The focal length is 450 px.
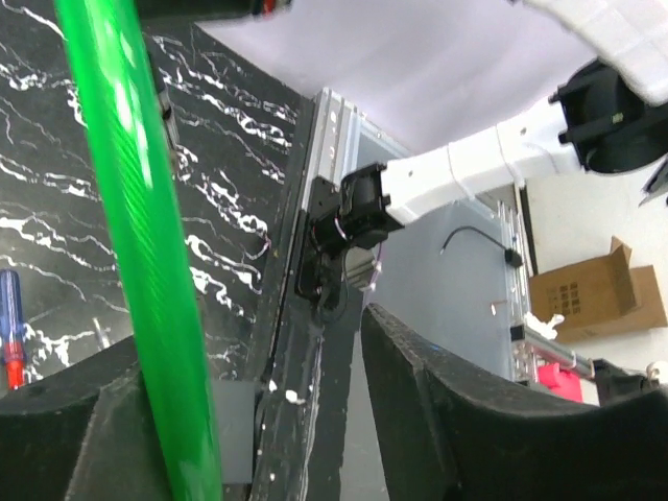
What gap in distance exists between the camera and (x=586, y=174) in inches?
102.18

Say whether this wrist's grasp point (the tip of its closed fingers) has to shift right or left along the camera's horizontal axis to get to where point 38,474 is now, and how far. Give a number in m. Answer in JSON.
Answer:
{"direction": "left", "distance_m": 0.019}

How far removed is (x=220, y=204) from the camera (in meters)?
0.566

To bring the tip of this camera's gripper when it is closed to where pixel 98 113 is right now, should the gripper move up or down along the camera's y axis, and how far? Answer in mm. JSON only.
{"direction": "up", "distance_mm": 38}

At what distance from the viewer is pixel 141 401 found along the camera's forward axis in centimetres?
8.1

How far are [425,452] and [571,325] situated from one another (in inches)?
91.71

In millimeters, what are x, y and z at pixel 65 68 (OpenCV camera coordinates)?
(-308, -209, 487)

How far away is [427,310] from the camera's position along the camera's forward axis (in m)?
0.759

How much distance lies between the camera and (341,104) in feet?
2.633

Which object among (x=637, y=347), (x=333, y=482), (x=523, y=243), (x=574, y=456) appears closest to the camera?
(x=574, y=456)

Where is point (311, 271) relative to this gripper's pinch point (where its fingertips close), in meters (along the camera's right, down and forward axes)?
(-0.014, 0.010, 0.468)

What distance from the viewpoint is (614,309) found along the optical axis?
6.691 feet

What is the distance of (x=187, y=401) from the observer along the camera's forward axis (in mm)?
72

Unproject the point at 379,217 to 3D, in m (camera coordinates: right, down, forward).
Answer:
(0.052, -0.039, 0.541)

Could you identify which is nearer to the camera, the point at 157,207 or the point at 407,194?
the point at 157,207

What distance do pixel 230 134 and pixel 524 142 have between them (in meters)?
0.370

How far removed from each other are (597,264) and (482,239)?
1.529m

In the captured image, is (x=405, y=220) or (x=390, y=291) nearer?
(x=405, y=220)

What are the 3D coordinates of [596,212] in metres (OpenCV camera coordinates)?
(1.357, -0.197, 2.478)

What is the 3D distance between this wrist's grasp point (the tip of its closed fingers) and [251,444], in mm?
362

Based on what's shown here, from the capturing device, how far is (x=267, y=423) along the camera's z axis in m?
0.507

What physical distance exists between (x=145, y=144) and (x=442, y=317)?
2.480 feet

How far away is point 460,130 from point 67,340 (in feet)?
2.380

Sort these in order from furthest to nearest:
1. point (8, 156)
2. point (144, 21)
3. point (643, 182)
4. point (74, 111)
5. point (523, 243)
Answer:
1. point (643, 182)
2. point (523, 243)
3. point (74, 111)
4. point (8, 156)
5. point (144, 21)

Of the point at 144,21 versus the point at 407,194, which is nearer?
the point at 144,21

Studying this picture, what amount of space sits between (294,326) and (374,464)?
205mm

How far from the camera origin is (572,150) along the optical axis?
1.404ft
